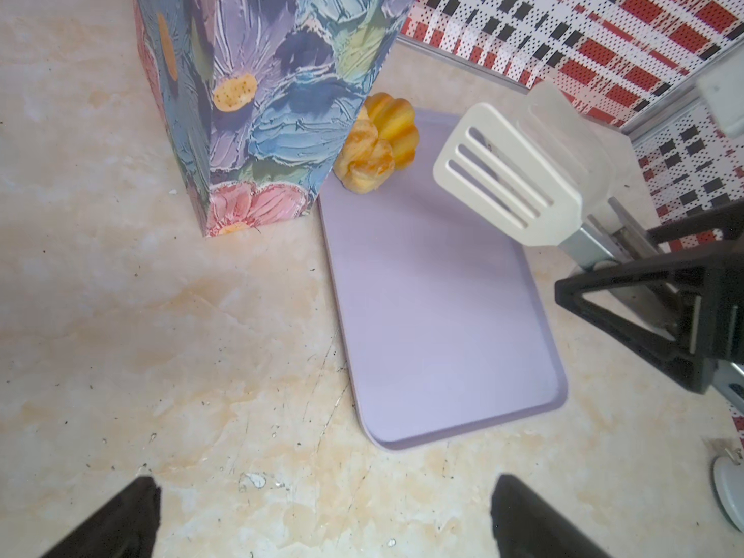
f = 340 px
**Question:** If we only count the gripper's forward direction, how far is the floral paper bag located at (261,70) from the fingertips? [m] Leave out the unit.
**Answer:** 0.157

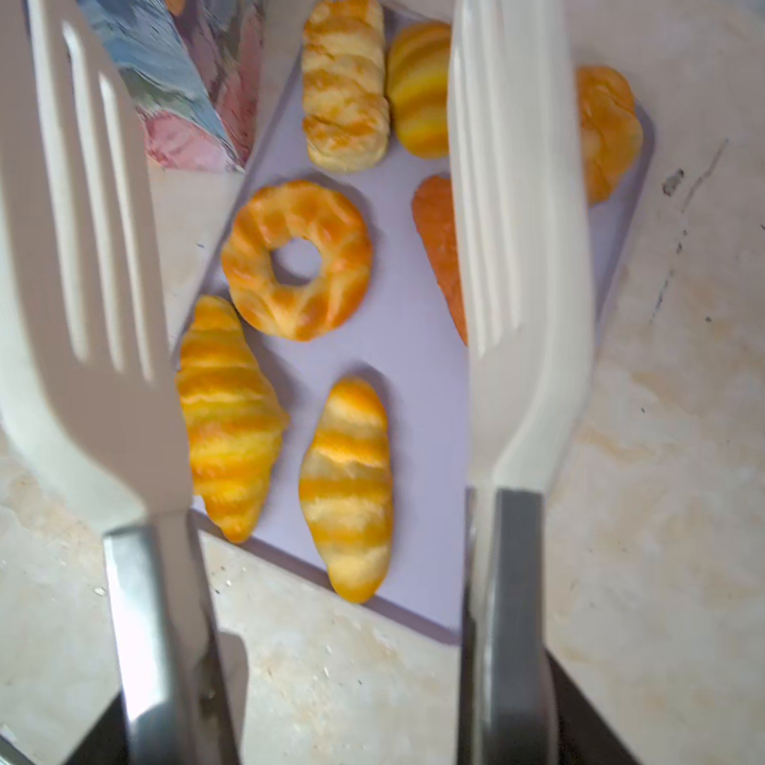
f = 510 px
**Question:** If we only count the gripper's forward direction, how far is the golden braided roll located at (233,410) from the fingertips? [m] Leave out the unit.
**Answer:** 0.201

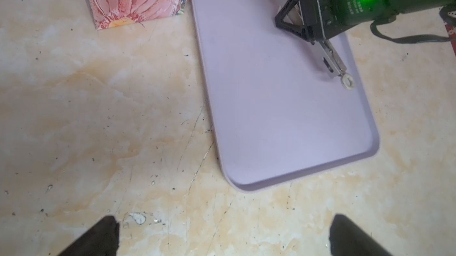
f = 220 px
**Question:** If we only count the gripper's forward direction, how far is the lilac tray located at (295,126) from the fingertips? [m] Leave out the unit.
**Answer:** 0.198

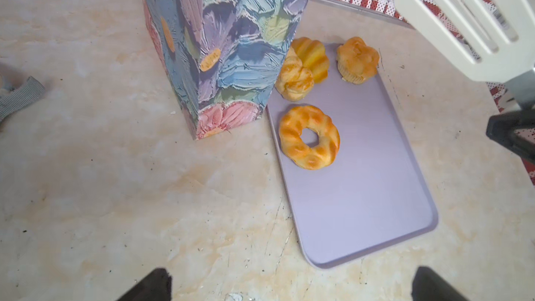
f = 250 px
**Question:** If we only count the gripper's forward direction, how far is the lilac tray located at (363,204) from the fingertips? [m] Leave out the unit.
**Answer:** 0.258

